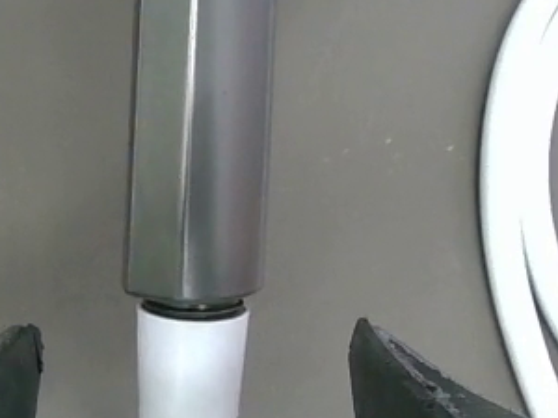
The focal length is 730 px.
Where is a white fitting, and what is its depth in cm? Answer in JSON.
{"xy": [190, 359], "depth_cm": 13.8}
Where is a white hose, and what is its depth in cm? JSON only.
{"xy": [525, 266], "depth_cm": 28.0}
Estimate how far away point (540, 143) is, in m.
0.281
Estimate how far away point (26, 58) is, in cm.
23.5
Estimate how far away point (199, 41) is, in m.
0.126
